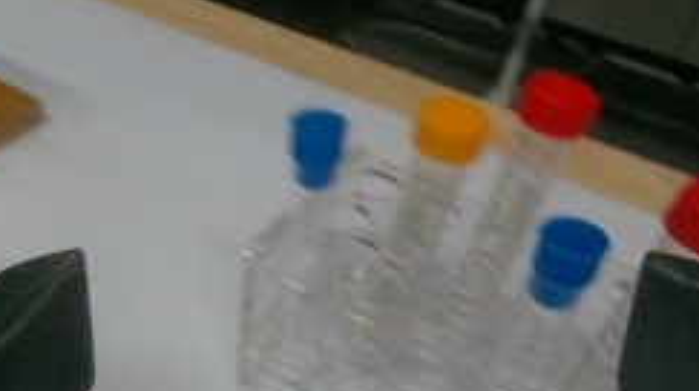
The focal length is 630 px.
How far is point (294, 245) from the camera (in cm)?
20.4
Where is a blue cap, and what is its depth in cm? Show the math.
Pixel: (573, 242)
Edge pixels: (558, 310), (579, 220)
Size in pixels = √((579 − 558)² + (310 − 220)²) = 92 px
True size ≈ 2.4 cm
Distance = focal length × true size ÷ size in pixels = 630 × 2.4 ÷ 92 = 16.4 cm
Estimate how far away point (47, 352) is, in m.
0.074
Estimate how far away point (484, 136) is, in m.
0.175
